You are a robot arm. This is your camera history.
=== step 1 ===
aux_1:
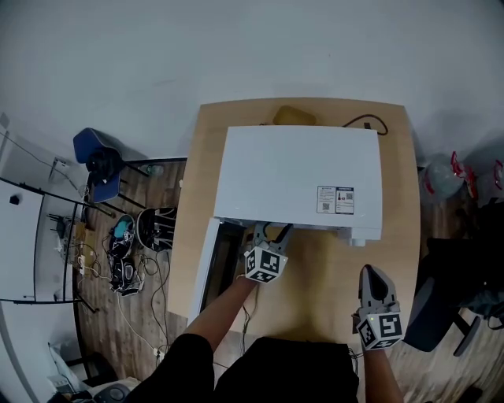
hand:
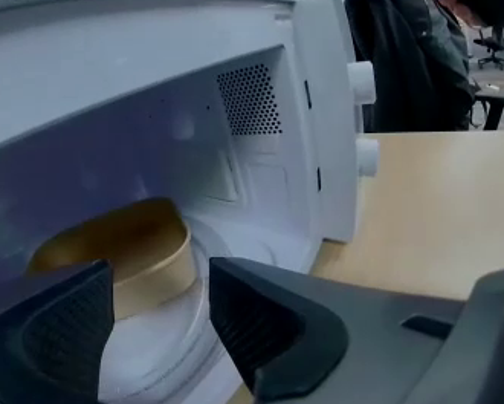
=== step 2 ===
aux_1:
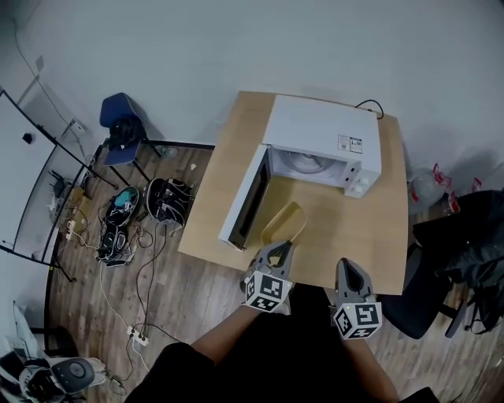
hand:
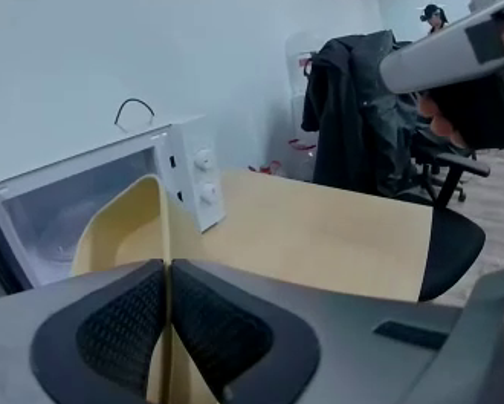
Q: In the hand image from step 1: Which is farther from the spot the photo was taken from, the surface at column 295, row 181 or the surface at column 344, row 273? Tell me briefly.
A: I think the surface at column 344, row 273.
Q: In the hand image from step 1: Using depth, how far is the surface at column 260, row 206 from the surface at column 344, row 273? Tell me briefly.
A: They're about 10.5 centimetres apart.
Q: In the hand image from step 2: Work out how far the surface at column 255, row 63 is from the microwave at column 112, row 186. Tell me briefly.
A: Around 127.8 centimetres, point to point.
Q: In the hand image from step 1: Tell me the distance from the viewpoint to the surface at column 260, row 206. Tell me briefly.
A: 23.7 centimetres.
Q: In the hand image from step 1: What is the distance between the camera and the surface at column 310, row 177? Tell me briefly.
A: The depth is 20.2 centimetres.
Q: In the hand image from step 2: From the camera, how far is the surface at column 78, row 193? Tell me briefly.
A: Roughly 45.2 centimetres from the viewpoint.
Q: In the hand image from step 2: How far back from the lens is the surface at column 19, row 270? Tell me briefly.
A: The camera is 21.7 centimetres from the surface at column 19, row 270.
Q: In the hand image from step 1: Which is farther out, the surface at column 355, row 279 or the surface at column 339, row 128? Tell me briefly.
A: The surface at column 355, row 279 is the more distant one.
